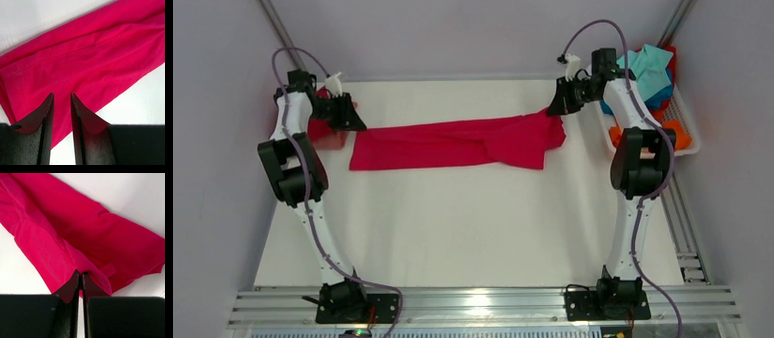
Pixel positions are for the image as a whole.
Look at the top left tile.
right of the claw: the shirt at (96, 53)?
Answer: yep
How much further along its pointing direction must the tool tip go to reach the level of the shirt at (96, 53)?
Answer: 109 millimeters
